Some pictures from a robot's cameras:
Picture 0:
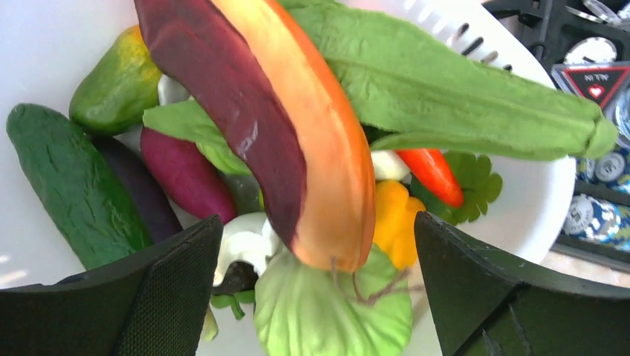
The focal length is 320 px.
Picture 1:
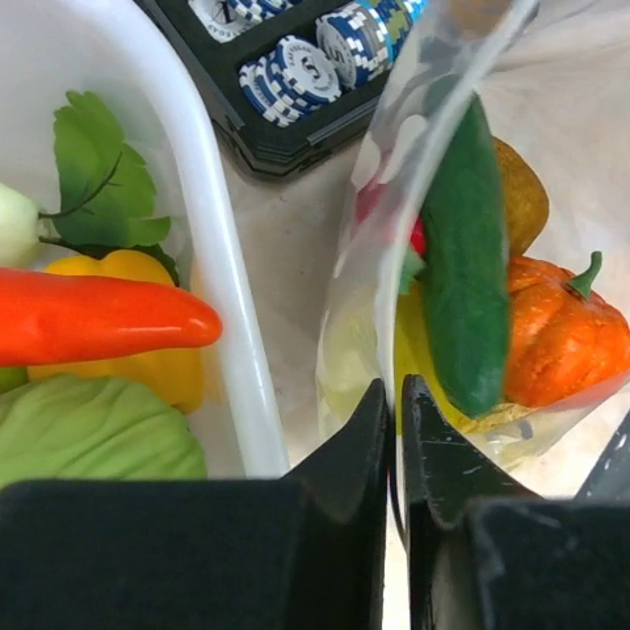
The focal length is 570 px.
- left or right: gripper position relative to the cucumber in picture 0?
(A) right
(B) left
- A
